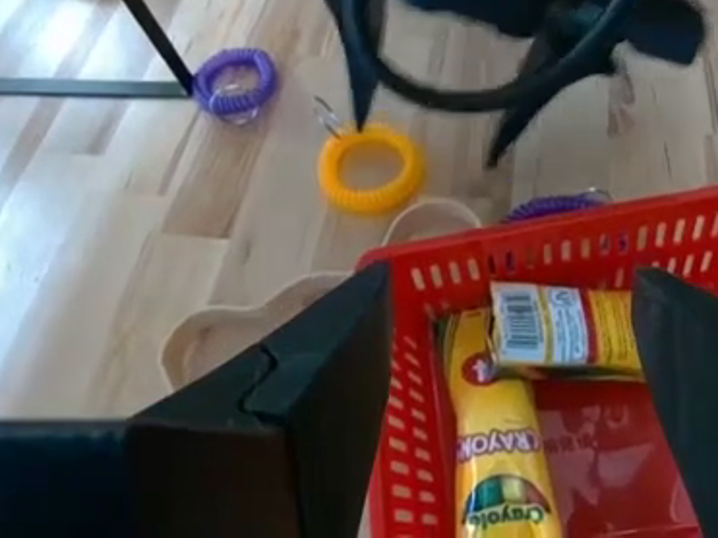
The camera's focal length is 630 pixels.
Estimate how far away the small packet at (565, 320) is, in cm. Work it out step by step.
True span ~ 3.0 cm
Opposite edges: (564, 372), (566, 287)
Apparent span = sqrt((566 - 564)**2 + (372 - 287)**2) = 85 px
Depth = focal length * true span / apparent span = 630 * 3.0 / 85 = 22.2 cm
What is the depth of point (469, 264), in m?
0.230
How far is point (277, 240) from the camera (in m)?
0.296
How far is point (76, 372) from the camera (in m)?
0.274
